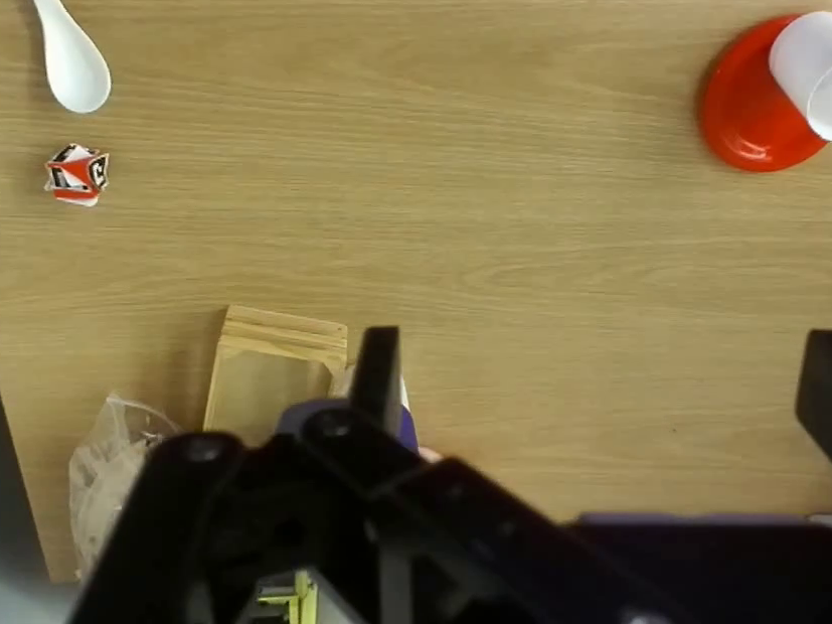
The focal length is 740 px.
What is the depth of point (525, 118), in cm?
62.6
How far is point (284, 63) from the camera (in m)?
0.582
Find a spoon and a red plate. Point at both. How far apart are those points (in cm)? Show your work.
Spoon: pixel (76, 63), depth ≈ 55.8 cm
Red plate: pixel (756, 132), depth ≈ 64.9 cm
Difference in the image plane ≈ 54.9 cm
Depth difference = 64.9 − 55.8 = 9.1 cm
Straight-line distance = √(difference in the image plane² + depth difference²) = √(54.9² + 9.1²) = 55.6 cm
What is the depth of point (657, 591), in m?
0.075
